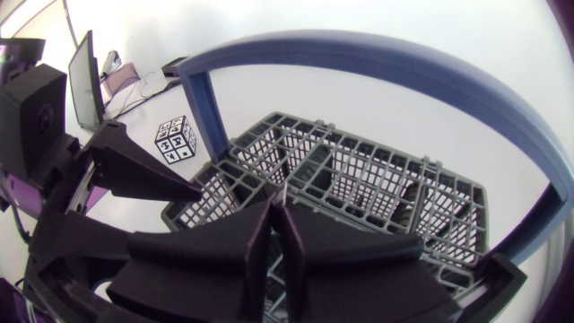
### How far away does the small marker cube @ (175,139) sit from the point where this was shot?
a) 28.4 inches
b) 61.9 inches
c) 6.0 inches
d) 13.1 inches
d

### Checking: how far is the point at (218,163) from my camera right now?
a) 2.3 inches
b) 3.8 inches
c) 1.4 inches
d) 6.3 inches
d

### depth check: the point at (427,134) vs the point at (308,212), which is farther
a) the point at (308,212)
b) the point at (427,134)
b

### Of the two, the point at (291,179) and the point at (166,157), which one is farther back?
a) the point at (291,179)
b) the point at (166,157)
b

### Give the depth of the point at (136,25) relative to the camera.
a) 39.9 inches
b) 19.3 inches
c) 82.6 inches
a

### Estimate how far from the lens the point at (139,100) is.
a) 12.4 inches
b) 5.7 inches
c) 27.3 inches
c

